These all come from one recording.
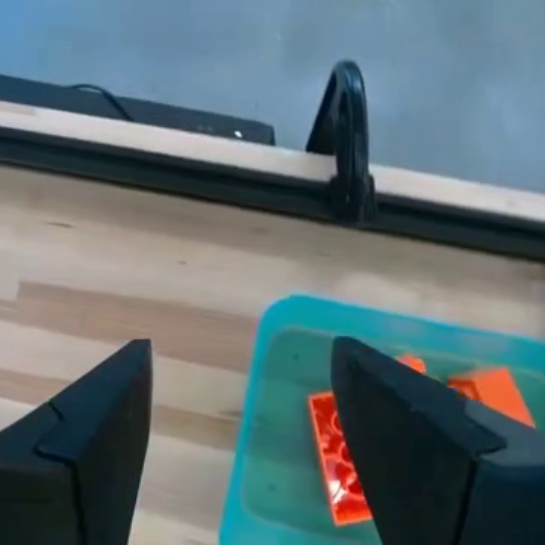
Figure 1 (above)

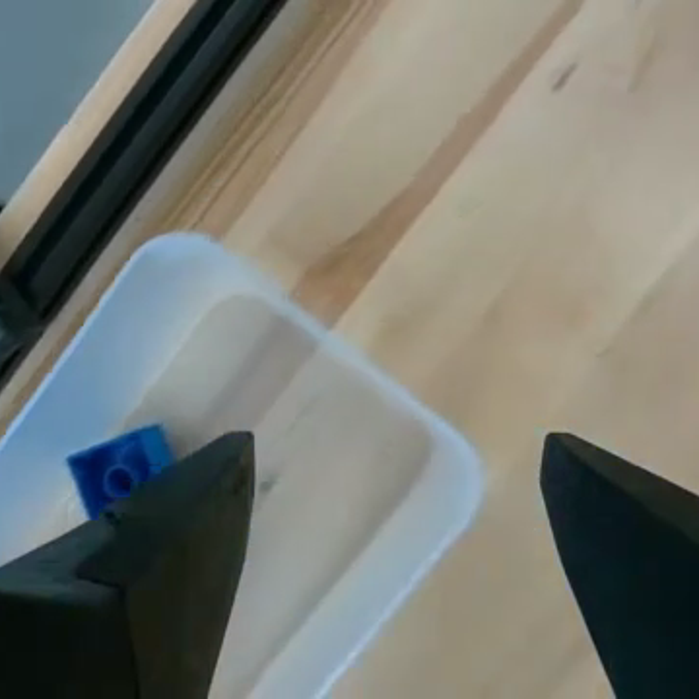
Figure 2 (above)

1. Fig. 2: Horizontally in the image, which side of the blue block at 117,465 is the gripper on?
right
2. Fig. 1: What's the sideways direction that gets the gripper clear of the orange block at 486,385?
left
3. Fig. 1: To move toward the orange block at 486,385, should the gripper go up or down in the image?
down
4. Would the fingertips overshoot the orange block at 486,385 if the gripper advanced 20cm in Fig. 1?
Yes
